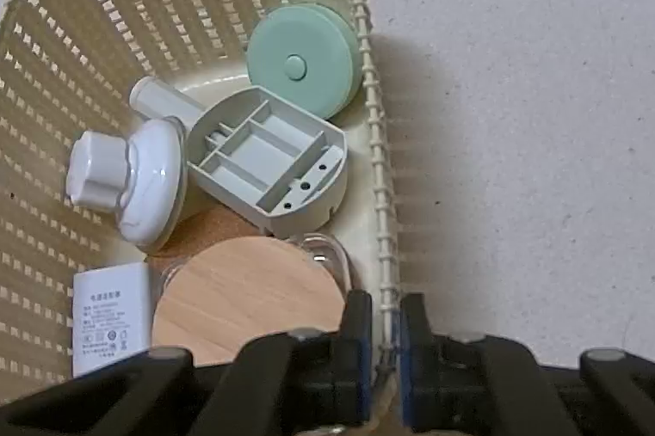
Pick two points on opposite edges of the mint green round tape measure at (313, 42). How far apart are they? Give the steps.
True span ~ 4.1 cm
Edge pixels: (285, 99), (330, 9)
Span in the image = sqrt((330 - 285)**2 + (99 - 9)**2) = 101 px
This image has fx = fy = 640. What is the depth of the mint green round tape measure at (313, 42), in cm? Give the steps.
Distance = focal length * true span / span in the image = 640 * 4.1 / 101 = 26.0 cm
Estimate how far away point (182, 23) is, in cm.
26.4
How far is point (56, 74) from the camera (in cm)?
23.2
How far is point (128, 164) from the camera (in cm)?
23.1
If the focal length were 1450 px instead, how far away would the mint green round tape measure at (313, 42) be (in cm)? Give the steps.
Distance = focal length * true span / span in the image = 1450 * 4.1 / 101 = 58.9 cm
